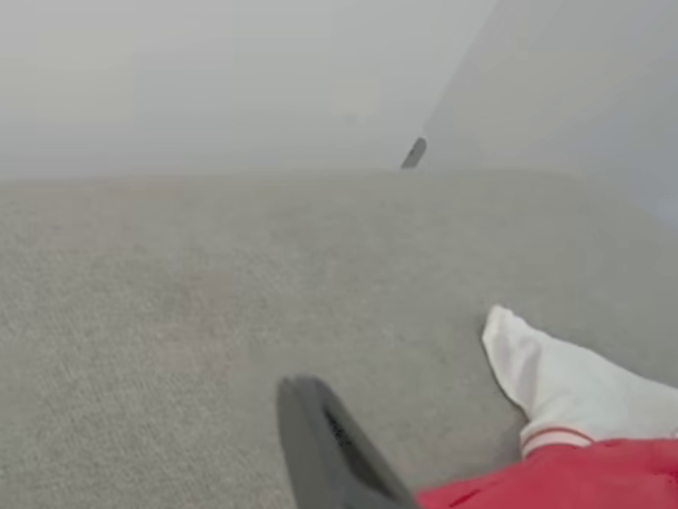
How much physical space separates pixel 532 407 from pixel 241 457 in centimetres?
16.6

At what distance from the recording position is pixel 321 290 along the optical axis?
415 millimetres

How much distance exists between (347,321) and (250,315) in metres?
0.055

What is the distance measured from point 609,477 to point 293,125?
1.524ft

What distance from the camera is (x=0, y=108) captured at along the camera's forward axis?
1.643 feet

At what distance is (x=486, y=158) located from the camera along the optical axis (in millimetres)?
1031

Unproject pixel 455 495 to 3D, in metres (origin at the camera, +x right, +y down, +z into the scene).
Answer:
(0.042, 0.091, 0.301)

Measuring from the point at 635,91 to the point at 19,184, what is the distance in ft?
3.114

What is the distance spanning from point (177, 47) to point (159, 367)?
0.330 metres

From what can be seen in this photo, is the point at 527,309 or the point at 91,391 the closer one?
the point at 91,391

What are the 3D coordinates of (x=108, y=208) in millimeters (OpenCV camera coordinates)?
(-127, -26, 412)

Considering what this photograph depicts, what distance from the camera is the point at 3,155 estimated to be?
0.525m

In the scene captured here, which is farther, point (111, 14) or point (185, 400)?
point (111, 14)

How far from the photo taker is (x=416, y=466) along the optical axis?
0.341 meters

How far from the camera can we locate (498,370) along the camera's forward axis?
423mm

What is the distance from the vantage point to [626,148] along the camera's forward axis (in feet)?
4.067

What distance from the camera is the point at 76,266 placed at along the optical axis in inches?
13.85

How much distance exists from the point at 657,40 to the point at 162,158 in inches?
28.72

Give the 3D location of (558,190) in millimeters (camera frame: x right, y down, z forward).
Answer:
(178, -52, 713)

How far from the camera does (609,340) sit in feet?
1.654

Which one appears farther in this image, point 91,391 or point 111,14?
point 111,14
